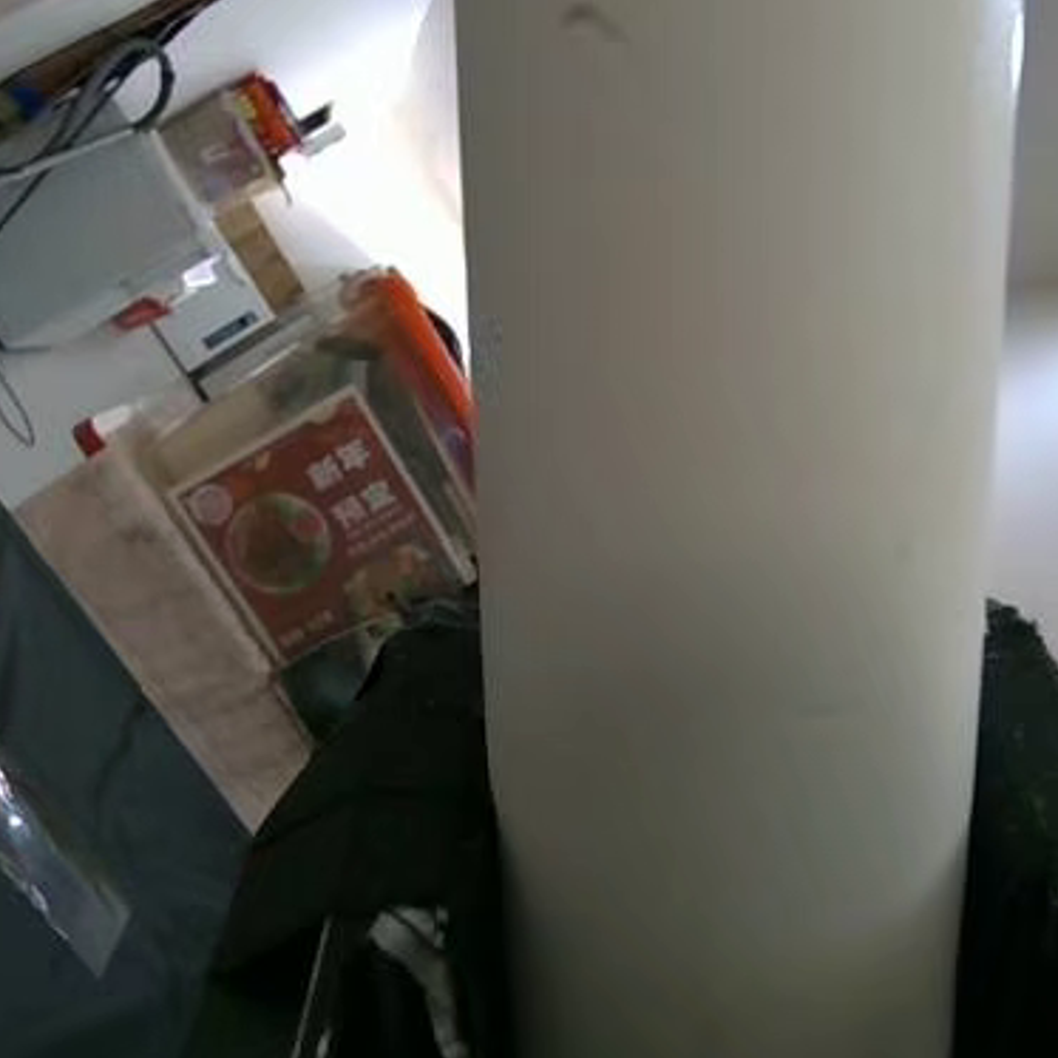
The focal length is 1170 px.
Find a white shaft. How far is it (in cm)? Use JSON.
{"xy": [741, 29], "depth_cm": 5.5}
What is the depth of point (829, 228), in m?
0.057
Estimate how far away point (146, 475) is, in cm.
100.7
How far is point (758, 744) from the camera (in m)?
0.060
